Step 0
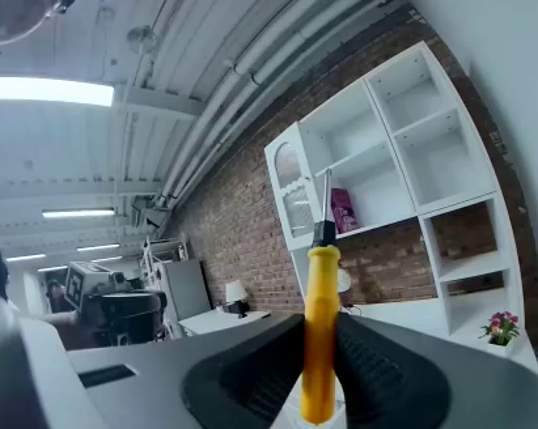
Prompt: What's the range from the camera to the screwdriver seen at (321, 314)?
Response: 0.3 feet

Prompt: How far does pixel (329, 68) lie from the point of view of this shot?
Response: 4.0 feet

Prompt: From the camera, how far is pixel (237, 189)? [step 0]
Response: 7.2 feet

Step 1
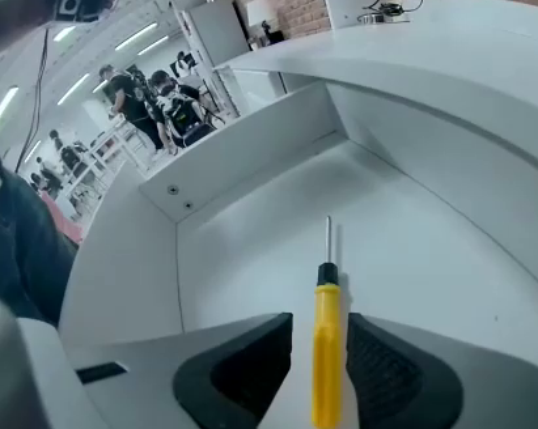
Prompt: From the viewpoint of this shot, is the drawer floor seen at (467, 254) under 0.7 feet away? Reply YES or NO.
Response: YES

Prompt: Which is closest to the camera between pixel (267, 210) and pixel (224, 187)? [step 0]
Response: Pixel (267, 210)

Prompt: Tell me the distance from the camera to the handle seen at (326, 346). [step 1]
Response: 0.4 feet

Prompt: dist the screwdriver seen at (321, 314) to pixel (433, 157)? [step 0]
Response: 3.2 feet

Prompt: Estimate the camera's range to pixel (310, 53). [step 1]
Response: 0.5 feet

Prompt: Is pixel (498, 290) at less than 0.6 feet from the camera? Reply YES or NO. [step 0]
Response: NO

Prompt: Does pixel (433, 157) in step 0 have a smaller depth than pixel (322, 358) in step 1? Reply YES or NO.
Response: NO

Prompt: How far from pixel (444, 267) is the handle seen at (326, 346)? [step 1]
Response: 0.4 feet

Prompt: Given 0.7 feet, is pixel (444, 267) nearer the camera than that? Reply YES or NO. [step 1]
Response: YES

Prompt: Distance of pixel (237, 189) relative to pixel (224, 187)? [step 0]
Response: 1.0 feet

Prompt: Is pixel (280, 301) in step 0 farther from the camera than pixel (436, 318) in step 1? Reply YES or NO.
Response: YES

